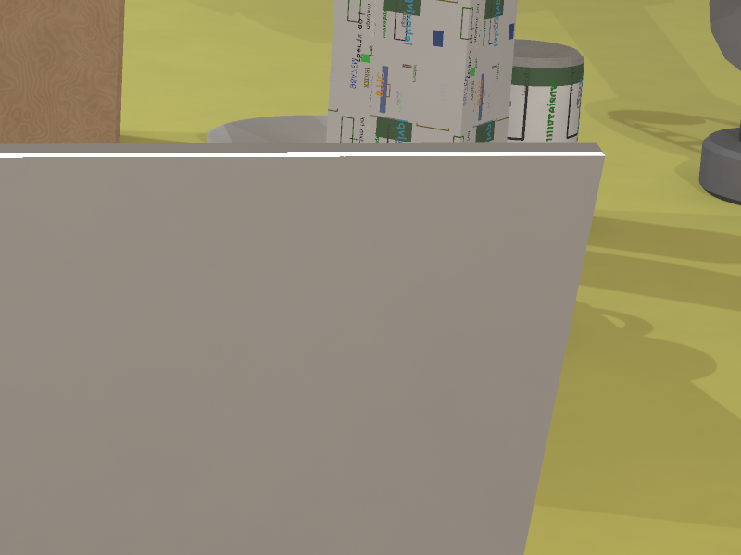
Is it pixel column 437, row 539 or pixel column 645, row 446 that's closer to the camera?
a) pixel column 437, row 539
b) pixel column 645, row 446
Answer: a
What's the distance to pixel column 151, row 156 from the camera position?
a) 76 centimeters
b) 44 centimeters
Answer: a
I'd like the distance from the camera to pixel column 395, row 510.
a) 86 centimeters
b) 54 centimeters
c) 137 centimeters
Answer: a
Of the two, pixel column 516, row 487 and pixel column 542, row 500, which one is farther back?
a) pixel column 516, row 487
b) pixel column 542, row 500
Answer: b
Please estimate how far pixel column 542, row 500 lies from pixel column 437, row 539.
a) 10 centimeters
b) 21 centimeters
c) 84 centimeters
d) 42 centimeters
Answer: b
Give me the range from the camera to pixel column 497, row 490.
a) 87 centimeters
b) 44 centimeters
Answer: a
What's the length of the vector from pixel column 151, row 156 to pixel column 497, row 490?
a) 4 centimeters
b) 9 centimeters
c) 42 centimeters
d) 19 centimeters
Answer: d
